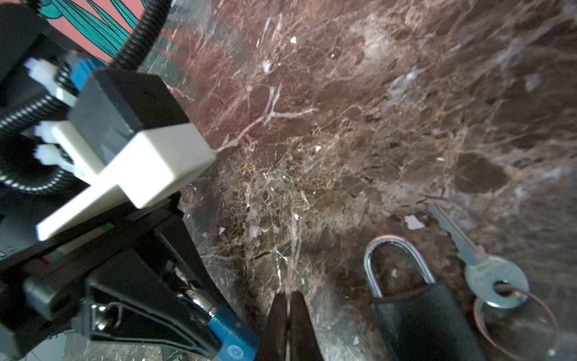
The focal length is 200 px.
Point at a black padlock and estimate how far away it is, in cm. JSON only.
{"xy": [425, 330], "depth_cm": 7.6}
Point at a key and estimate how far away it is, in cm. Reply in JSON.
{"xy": [489, 269], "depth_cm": 7.5}
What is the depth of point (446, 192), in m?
0.089
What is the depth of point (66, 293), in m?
0.090
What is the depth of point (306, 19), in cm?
16.2
